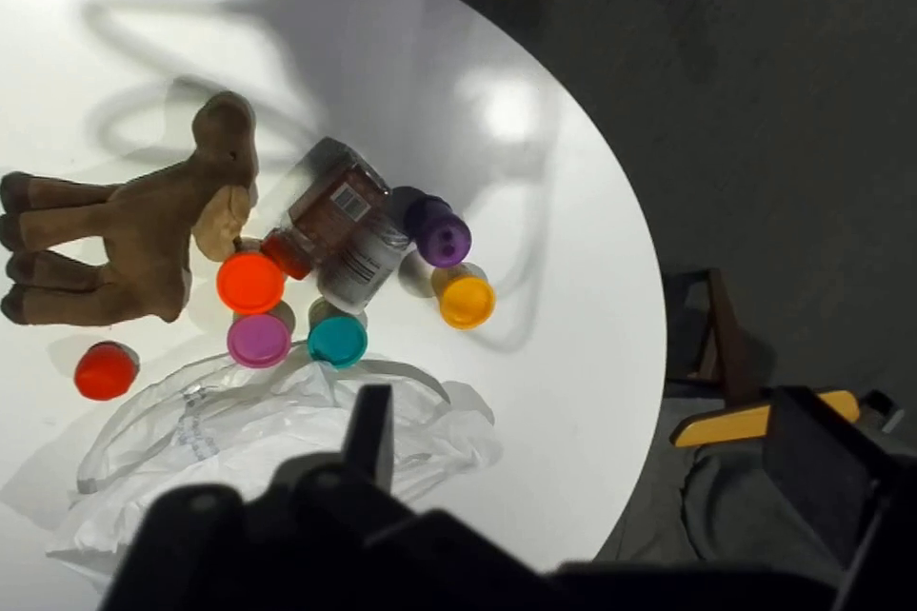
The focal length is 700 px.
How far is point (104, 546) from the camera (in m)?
0.594
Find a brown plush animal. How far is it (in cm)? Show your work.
Pixel: (191, 198)
Edge pixels: (11, 278), (254, 184)
Apparent size = sqrt((254 - 11)^2 + (278 - 184)^2) = 261 px
Physical size ≈ 18.8 cm
Distance = focal length * physical size / apparent size = 700 * 18.8 / 261 = 50.4 cm
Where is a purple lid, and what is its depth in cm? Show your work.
Pixel: (259, 336)
Edge pixels: (227, 341), (290, 341)
Apparent size = 290 - 227 = 63 px
Physical size ≈ 4.9 cm
Distance = focal length * physical size / apparent size = 700 * 4.9 / 63 = 54.4 cm
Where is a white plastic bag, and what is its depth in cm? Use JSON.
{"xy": [225, 420], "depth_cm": 58.7}
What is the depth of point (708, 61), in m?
1.446
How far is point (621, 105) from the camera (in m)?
1.443
